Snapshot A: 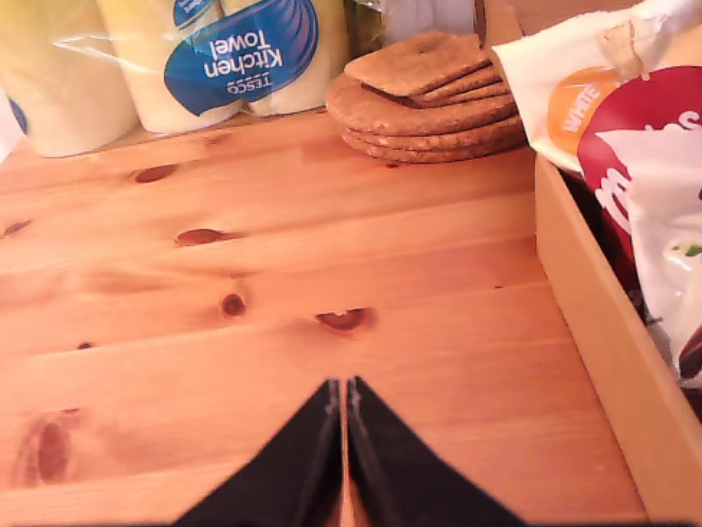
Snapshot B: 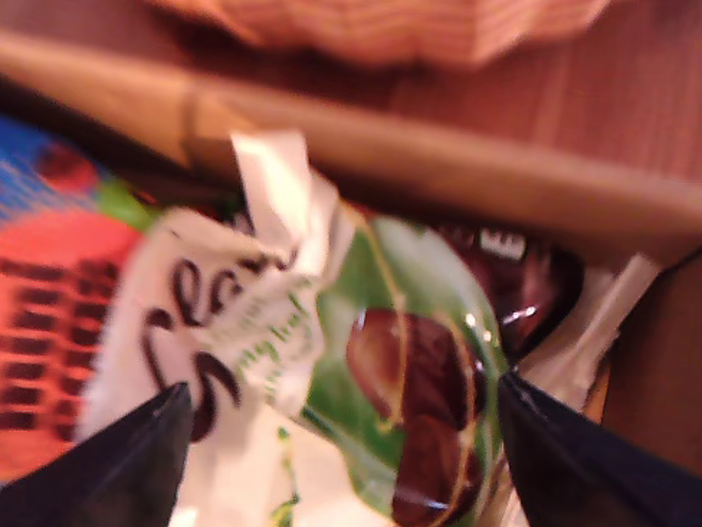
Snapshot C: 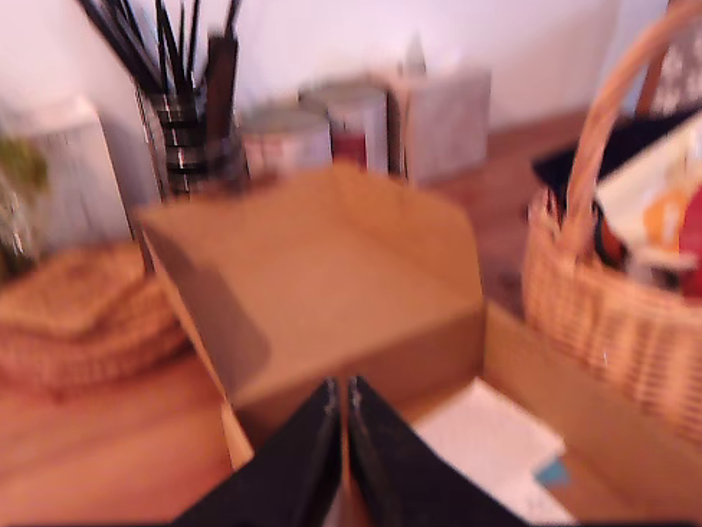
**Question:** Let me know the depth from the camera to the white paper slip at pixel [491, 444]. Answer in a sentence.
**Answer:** Along the camera's viewing axis, the white paper slip at pixel [491, 444] is 42.8 cm out.

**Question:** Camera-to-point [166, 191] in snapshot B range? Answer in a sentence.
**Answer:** Point [166, 191] in snapshot B has a depth from the camera of 20.4 cm.

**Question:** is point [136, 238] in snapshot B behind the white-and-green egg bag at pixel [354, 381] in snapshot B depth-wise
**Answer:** Yes.

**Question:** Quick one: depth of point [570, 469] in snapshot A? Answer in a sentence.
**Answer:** Point [570, 469] in snapshot A is at a depth of 25.1 cm.

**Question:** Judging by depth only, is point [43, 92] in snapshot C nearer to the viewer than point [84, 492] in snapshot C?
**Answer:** No.

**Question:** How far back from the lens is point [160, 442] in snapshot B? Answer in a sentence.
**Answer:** The camera is separated from point [160, 442] in snapshot B by 11.2 cm.

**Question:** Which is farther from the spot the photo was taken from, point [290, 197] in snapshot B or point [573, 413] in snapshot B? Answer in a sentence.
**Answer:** Depth comparison of point [290, 197] in snapshot B and point [573, 413] in snapshot B: the farther is point [290, 197] in snapshot B.

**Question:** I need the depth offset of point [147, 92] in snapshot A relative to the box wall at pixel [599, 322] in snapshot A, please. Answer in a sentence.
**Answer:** With the box wall at pixel [599, 322] in snapshot A set to zero depth, point [147, 92] in snapshot A sits at 32.2 cm.

